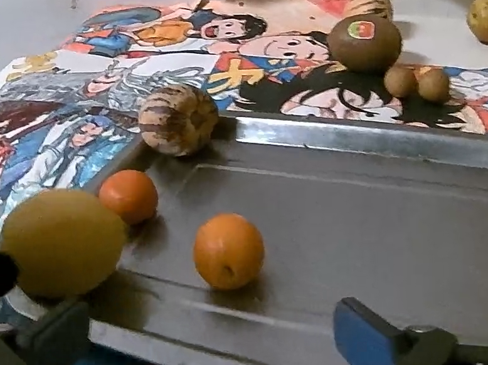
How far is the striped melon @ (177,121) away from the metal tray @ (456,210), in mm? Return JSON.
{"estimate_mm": 179}
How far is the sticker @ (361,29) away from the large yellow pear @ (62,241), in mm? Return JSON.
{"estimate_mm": 295}
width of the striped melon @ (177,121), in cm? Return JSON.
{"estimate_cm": 5}
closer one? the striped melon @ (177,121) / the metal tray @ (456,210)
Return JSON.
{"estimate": "metal tray"}
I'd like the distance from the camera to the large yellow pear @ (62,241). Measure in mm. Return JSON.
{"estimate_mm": 205}
